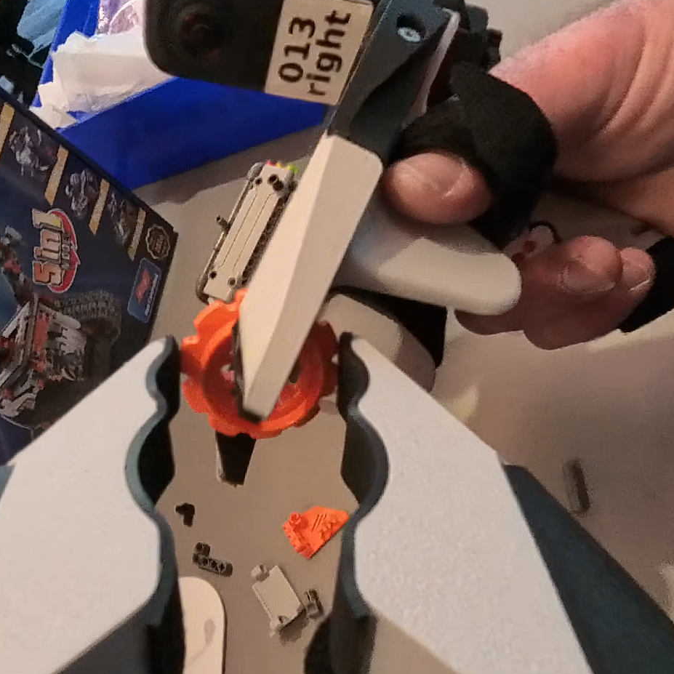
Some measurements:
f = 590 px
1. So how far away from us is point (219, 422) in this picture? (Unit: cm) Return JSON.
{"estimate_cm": 14.0}
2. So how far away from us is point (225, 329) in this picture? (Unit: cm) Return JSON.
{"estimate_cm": 13.3}
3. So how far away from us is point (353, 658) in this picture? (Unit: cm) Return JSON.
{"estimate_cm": 7.2}
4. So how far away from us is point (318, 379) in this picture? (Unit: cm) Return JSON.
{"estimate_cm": 13.8}
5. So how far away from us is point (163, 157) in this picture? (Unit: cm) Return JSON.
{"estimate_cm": 55.8}
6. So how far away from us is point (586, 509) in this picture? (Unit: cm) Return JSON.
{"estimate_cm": 30.5}
